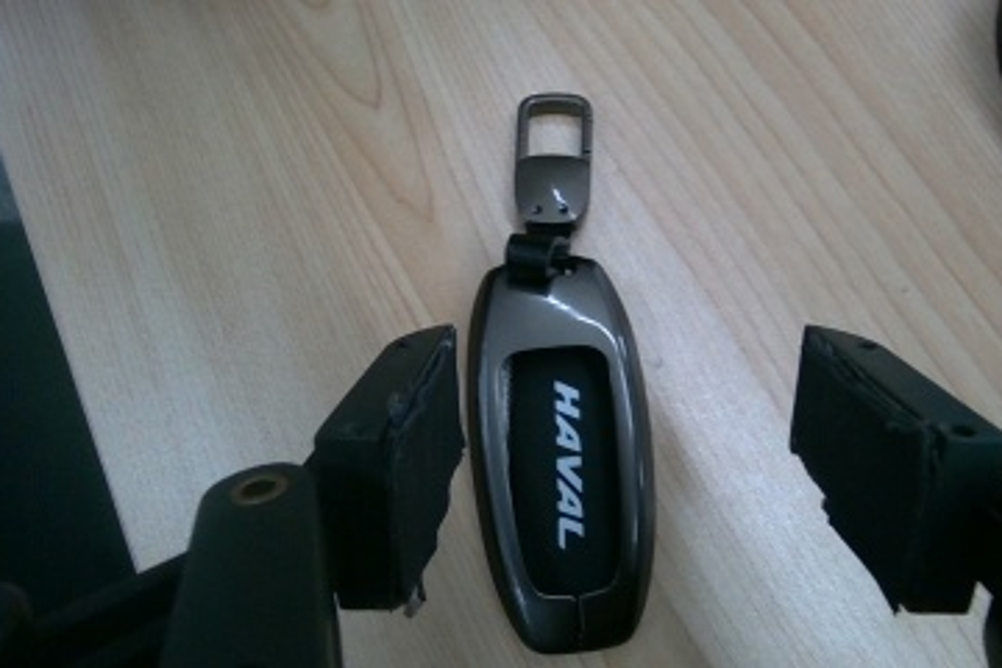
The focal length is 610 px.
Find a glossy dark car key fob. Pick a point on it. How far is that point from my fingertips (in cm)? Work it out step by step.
Where the fingertips would meet: pixel (623, 368), depth ≈ 11.2 cm
Glossy dark car key fob: pixel (558, 393), depth ≈ 14.1 cm
Forward = object depth - fingertip depth = 14.1 - 11.2 = 2.9 cm
Right of the fingertips ≈ -1.3 cm
Down from the fingertips ≈ 0.8 cm
Distance = sqrt(forward^2 + right^2 + down^2) = sqrt(2.9^2 + (-1.3)^2 + 0.8^2) = 3.3 cm
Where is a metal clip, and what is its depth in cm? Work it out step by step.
Location: (552, 176)
Opposite edges: (515, 161), (587, 165)
Size in pixels = sqrt((587 - 515)^2 + (165 - 161)^2) = 72 px
Actual size ≈ 1.9 cm
Distance from the camera = focal length * actual size / size in pixels = 610 * 1.9 / 72 = 16.1 cm
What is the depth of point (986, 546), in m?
0.068
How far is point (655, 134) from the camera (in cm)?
17.5
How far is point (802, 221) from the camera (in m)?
0.169
